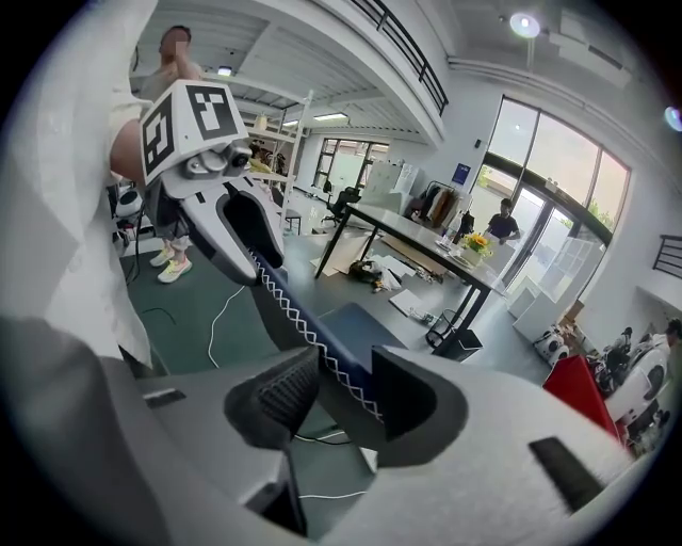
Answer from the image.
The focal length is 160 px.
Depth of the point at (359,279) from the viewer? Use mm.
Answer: 1730 millimetres
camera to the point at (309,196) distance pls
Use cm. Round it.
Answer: 638 centimetres
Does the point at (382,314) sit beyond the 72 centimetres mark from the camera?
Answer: yes
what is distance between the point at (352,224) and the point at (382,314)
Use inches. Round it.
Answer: 122 inches
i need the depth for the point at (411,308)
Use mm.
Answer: 1476 millimetres
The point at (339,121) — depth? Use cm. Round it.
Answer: 418 centimetres
